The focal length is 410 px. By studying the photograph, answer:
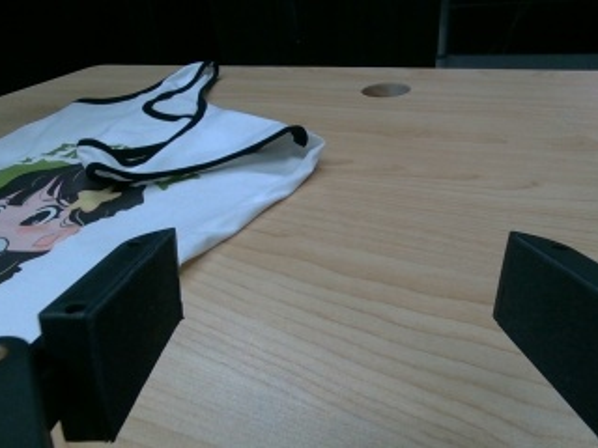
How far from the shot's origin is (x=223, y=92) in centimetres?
48.0

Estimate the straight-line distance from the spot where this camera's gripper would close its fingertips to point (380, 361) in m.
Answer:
0.063

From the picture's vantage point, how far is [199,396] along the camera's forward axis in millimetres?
148

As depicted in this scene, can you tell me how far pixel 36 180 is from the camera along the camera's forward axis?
1.043ft

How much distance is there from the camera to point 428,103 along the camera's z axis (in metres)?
0.370

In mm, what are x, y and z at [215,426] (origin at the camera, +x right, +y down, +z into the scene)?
(-28, 69, 138)

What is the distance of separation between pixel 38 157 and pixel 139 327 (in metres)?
0.355

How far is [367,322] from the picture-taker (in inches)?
6.61

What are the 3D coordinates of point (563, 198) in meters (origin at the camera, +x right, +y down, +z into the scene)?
(0.147, -0.014, 0.224)

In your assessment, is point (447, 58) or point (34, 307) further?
point (447, 58)

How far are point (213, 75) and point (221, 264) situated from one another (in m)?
0.386

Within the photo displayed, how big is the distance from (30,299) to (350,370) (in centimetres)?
15.7

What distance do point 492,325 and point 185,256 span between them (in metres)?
0.146

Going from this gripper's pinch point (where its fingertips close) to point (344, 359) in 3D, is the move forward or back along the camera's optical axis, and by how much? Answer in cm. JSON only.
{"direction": "forward", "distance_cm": 4.2}

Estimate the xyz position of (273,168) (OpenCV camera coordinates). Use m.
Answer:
(-0.018, -0.039, 0.286)

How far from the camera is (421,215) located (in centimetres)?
22.6

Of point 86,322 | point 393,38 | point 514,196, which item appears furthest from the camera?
point 393,38

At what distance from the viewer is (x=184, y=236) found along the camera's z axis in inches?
8.84

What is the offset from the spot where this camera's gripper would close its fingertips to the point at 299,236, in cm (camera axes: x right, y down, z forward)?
(-0.9, 0.0, 11.1)

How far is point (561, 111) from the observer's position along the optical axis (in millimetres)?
323

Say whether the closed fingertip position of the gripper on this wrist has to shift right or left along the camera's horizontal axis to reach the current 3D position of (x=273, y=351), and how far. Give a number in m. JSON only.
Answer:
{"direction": "left", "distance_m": 0.019}

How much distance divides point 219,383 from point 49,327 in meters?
0.099

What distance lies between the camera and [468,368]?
14.5 cm

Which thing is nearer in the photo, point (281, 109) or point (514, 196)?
point (514, 196)

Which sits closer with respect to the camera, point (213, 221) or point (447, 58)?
point (213, 221)

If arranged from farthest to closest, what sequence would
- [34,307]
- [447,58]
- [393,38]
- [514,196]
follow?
1. [393,38]
2. [447,58]
3. [514,196]
4. [34,307]
